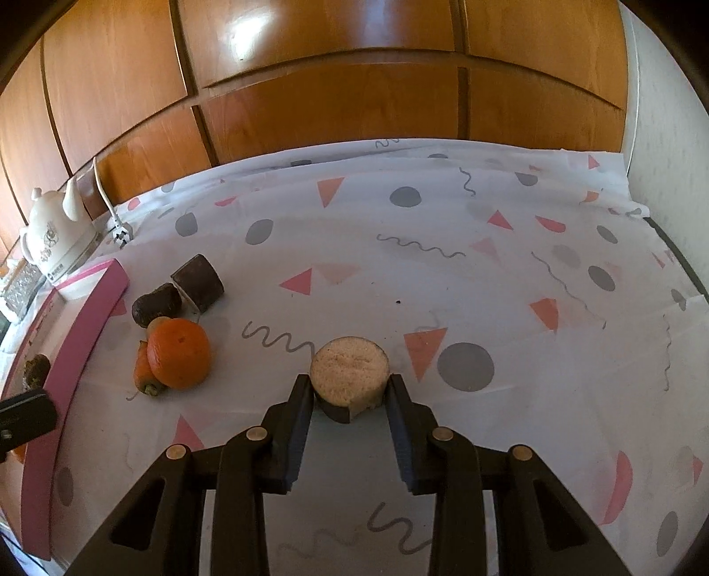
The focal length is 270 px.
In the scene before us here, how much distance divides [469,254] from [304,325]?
127 mm

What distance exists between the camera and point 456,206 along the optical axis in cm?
22.4

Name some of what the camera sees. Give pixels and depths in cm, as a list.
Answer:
- patterned tablecloth (399,266): 18.3 cm

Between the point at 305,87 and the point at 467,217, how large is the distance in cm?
27.9

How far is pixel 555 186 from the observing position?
208 millimetres

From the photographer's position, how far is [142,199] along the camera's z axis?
33.4 centimetres

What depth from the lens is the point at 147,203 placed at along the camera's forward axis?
339 millimetres

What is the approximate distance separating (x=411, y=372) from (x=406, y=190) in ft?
0.577

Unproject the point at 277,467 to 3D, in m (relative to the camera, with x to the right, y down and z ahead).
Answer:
(-0.020, 0.044, 0.065)

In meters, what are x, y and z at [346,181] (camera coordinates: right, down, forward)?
(-0.003, -0.116, 0.230)

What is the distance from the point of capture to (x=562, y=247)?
18.1 centimetres

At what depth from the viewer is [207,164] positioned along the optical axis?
13.71 inches

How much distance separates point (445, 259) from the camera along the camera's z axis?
7.15 inches

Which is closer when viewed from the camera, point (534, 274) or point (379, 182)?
point (534, 274)

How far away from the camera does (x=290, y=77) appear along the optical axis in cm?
26.2

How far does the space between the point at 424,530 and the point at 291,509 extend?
0.179 feet

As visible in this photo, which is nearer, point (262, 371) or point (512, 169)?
point (262, 371)

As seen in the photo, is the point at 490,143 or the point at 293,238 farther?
the point at 490,143
